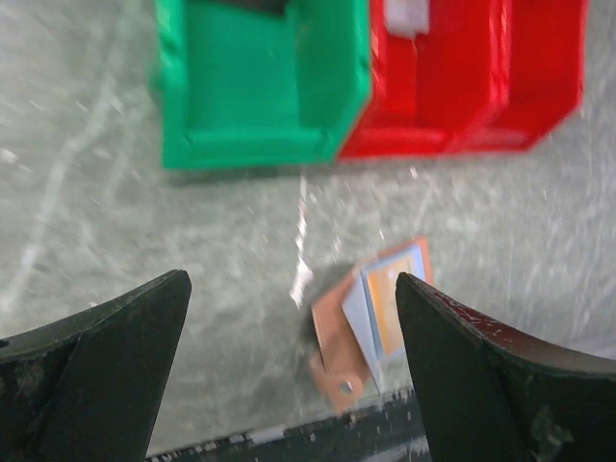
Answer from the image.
(1) Which is at less depth: pixel (411,243) or pixel (547,235)? Answer in JSON.
Solution: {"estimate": "pixel (411,243)"}
(2) Distance of pixel (409,269) from the lens in cm? Answer in JSON.
Solution: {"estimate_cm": 35.8}
(3) How far off is pixel (371,189) from whoever took this picture in cm? Answer in JSON.
Solution: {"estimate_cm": 33.8}
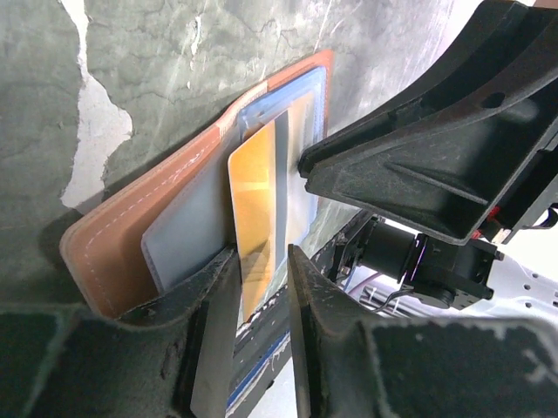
(4) Which is at less depth: pixel (201,277) or pixel (457,226)? Answer in JSON.
Solution: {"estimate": "pixel (201,277)"}
(5) Distance of pixel (430,158) from the lens in cm? Answer in JSON.
Solution: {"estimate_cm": 15.1}
(6) How far off is pixel (245,263) from whoever took this picture in cm? Answer in JSON.
Solution: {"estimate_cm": 14.9}
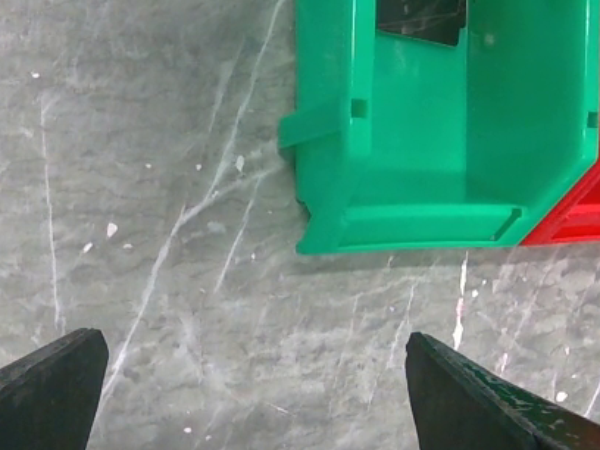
(7) Distance of pixel (306,259) from the lens in cm? Answer in JSON.
Solution: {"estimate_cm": 29.1}
(8) How far off is pixel (286,366) from whoever took this picture in cm? Answer in JSON.
Solution: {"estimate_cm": 28.8}
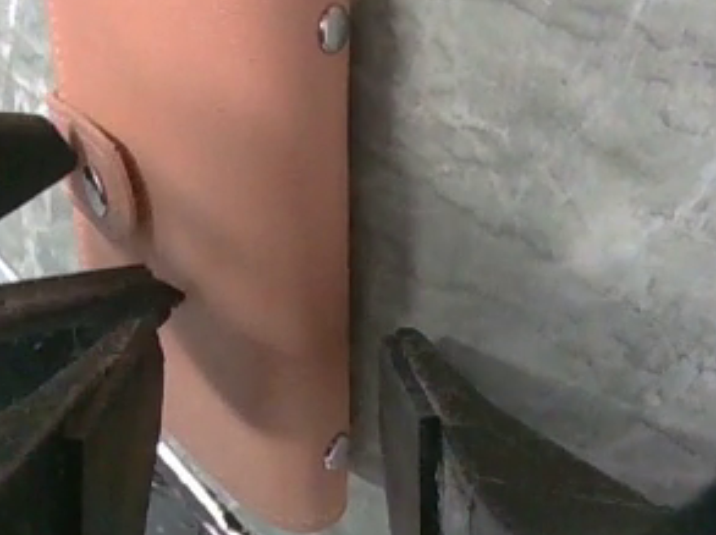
(9) Distance of pixel (524,184) from the lens in cm? Answer in JSON.
Solution: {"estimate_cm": 12.8}
(10) How far off is pixel (152,245) from whoever took this picture in cm? Answer in JSON.
Solution: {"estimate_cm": 16.7}
